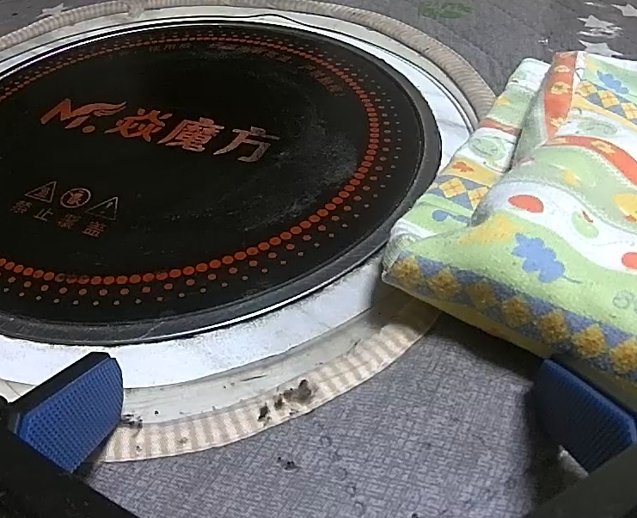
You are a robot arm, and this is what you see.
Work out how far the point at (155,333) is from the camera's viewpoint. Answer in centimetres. About 14.7 centimetres
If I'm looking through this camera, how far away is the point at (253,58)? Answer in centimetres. About 26.2 centimetres
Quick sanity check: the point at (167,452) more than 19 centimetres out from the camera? No
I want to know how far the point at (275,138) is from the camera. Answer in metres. About 0.213 metres
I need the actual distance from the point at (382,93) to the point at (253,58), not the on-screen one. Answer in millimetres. About 62 millimetres
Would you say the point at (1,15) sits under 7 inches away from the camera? No
